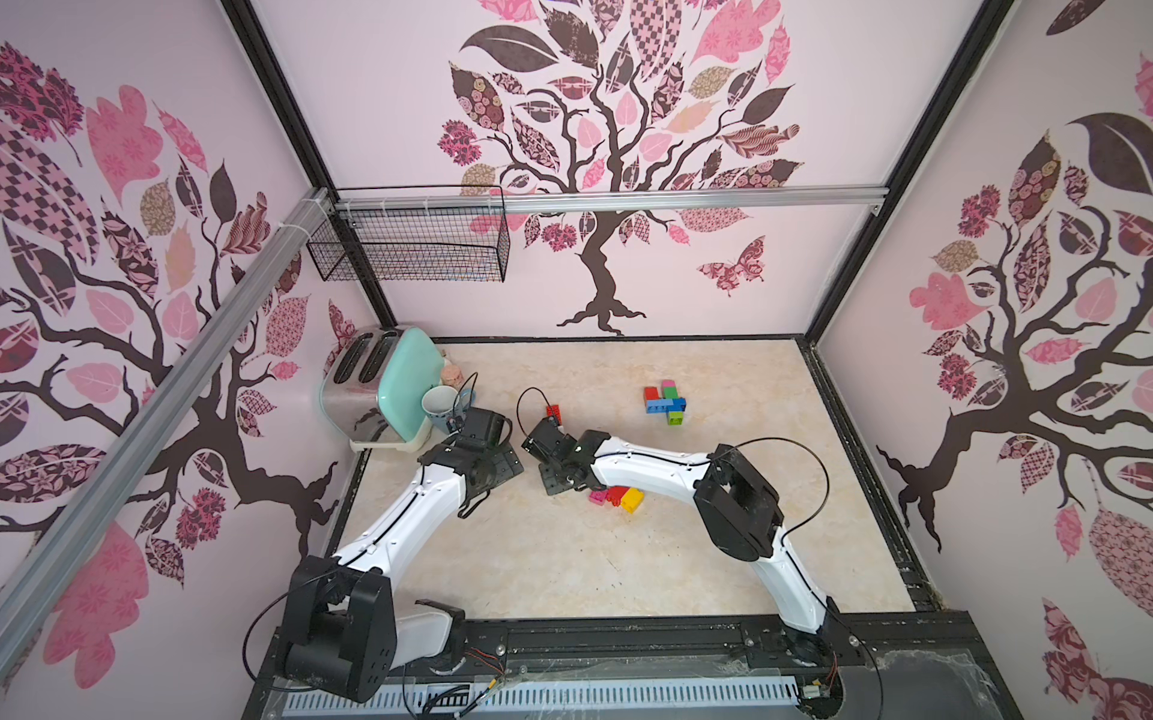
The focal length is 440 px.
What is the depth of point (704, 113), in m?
0.829
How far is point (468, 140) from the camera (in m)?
0.857
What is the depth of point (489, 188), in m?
0.940
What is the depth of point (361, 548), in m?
0.454
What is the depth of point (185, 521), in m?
0.613
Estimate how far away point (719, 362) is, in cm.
119.4
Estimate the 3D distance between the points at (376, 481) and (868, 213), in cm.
126.3
